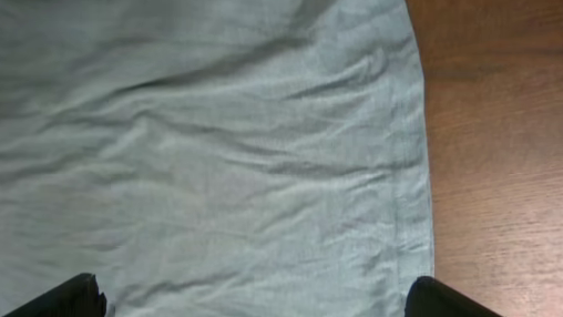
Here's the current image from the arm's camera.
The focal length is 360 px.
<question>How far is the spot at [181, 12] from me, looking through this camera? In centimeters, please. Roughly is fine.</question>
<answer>27 cm</answer>
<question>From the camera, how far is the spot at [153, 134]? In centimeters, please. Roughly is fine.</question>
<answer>29 cm</answer>
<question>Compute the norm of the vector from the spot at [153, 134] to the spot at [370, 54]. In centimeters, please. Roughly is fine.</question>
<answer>18 cm</answer>
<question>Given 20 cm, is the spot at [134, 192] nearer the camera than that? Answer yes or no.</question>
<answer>no</answer>
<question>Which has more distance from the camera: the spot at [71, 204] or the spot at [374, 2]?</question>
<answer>the spot at [71, 204]</answer>
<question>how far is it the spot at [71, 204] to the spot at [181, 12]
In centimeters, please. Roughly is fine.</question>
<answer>20 cm</answer>
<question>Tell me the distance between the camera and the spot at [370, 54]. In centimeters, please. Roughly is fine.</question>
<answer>25 cm</answer>
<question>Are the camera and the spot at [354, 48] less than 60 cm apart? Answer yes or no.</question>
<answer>yes</answer>
